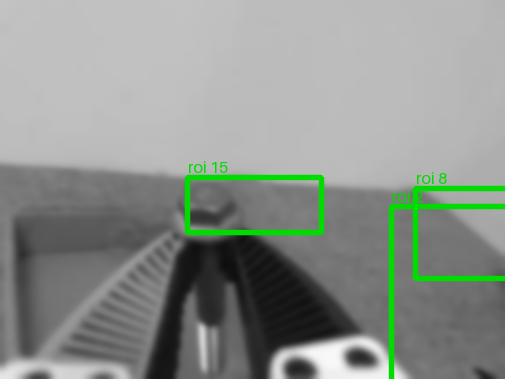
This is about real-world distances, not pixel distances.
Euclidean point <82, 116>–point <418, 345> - 41.6 centimeters
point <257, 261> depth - 11.0 centimeters
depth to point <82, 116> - 40.6 centimeters
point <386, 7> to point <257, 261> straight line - 44.3 centimeters
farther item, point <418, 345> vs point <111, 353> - point <418, 345>
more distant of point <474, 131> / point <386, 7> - point <474, 131>
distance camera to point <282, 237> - 45.1 centimeters
